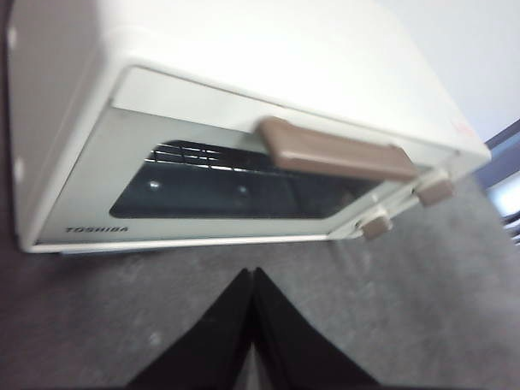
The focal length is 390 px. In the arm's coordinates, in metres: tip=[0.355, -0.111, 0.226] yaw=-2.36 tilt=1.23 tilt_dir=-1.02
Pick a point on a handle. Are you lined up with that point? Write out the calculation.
Handle: at (335, 150)
Spot straight below the gripper: below the image
Offset right in the image ~ 0.057 m
Offset up in the image ~ 0.104 m
Image right, in the arm's axes = (cos(yaw), sin(yaw)) = (cos(-2.36), sin(-2.36)) = (-0.710, -0.704)
Image up, in the arm's axes = (-sin(yaw), cos(yaw)) = (0.704, -0.710)
Move = offset right * image right + offset up * image up = 0.057 * (-0.710, -0.704) + 0.104 * (0.704, -0.710) = (0.033, -0.114) m
Target = tip + move = (0.355, -0.111) + (0.033, -0.114) = (0.388, -0.225) m
Length of the move = sqrt(0.033**2 + (-0.114)**2) = 0.119 m
Lined up (within 0.02 m)? 0.119 >= 0.02, so no
